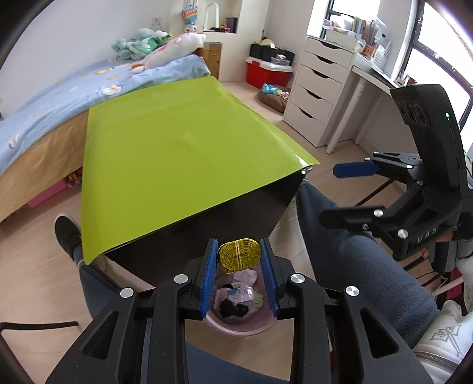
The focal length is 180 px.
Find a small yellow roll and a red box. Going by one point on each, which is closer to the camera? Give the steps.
Small yellow roll: pixel (242, 253), depth ~ 11.6 cm
Red box: pixel (260, 72), depth ~ 146.1 cm
Comparison: 11.6 < 146.1
Closer: small yellow roll
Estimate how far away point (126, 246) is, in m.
0.210
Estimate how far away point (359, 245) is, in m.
0.289
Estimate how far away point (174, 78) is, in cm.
56.7
